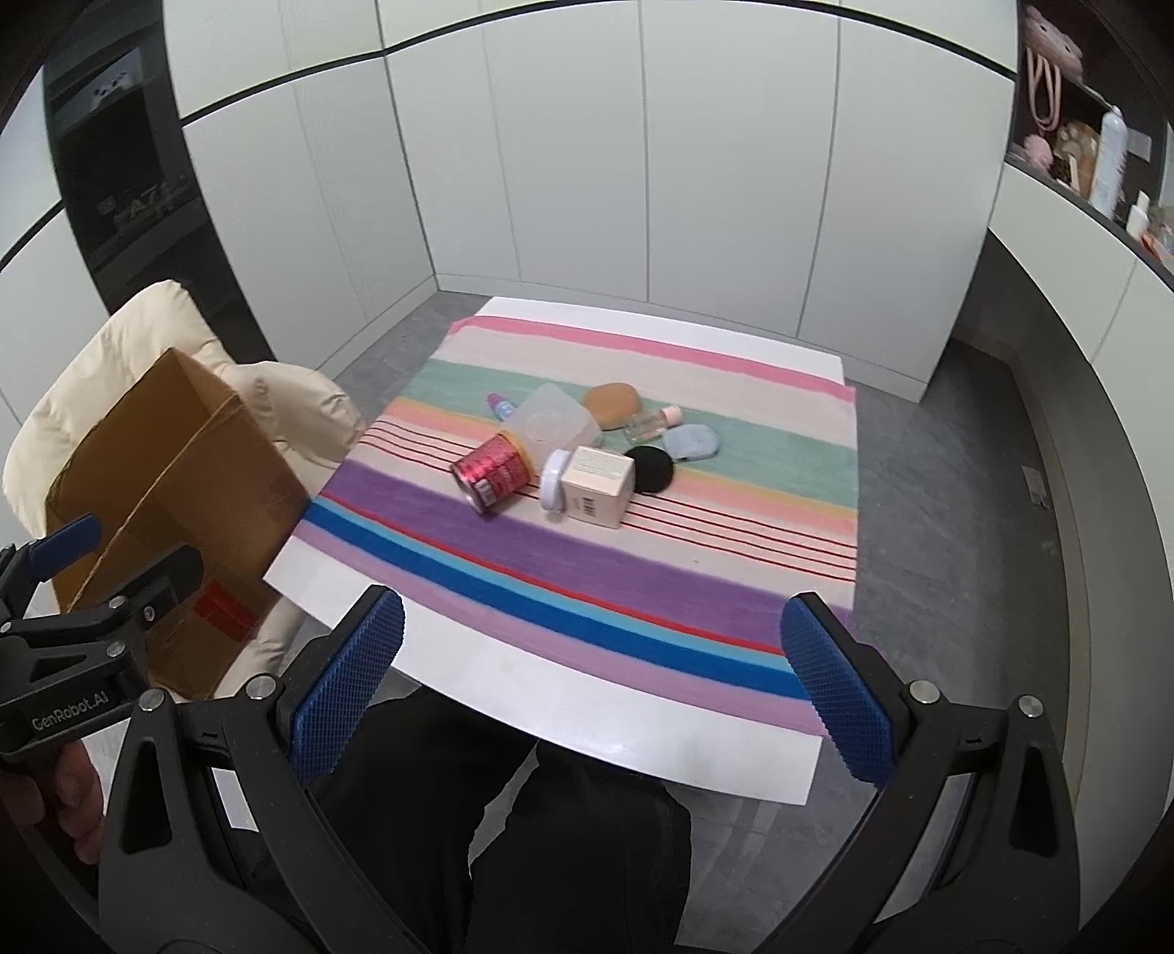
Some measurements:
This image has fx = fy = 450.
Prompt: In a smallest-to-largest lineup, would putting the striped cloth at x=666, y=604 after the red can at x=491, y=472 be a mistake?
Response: No

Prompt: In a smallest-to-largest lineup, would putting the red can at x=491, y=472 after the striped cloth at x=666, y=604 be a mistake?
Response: Yes

